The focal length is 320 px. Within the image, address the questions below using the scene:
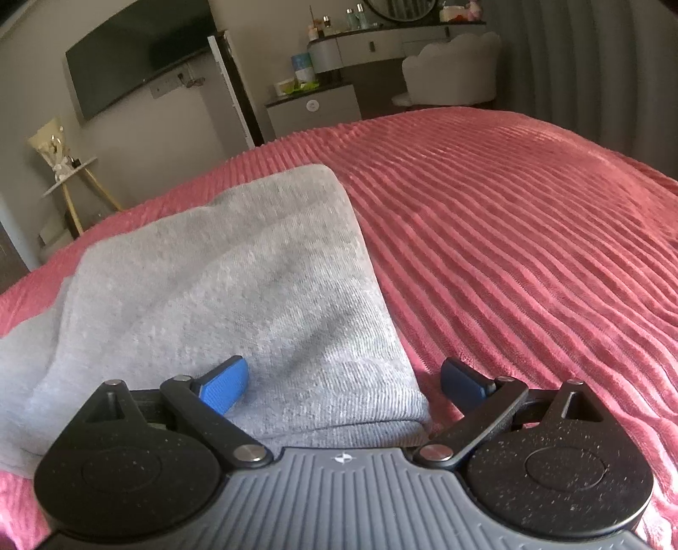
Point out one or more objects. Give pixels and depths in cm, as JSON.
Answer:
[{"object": "pink ribbed blanket", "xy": [508, 236], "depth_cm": 20.3}, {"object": "wall-mounted television", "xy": [140, 55], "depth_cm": 117.3}, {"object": "dressing table", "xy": [381, 42], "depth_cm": 110.6}, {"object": "shell-backed chair", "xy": [453, 70], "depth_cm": 100.8}]

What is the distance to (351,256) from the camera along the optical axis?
197mm

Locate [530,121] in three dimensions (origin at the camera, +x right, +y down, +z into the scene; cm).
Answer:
(30.6, -26.6, 39.6)

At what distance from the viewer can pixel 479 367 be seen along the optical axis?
0.471ft

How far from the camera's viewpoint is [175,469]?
4.6cm

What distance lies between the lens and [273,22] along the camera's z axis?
1.24m

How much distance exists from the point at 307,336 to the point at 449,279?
0.319 ft

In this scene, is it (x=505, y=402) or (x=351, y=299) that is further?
(x=351, y=299)

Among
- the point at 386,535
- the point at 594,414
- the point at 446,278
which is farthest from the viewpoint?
the point at 446,278

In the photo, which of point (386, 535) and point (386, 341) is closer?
point (386, 535)

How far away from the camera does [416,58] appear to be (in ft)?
3.36

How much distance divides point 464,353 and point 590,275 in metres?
0.10

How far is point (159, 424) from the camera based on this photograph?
3.06 inches

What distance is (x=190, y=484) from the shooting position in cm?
4.3

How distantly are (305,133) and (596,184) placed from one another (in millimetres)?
468

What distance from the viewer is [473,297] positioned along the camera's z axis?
176 mm

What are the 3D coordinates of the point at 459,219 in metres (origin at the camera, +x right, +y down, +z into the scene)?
(0.093, -0.051, 0.234)

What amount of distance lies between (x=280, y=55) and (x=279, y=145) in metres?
1.34
